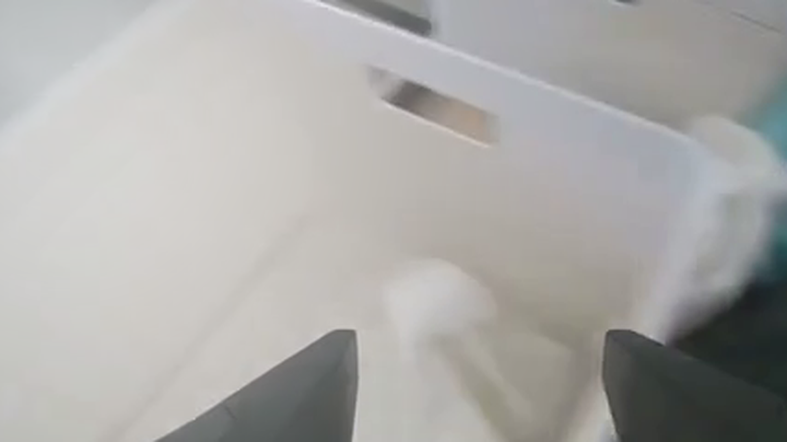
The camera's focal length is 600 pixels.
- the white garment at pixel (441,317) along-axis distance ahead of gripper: 21.6 centimetres
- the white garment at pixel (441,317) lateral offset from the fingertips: Left by 0.8 centimetres
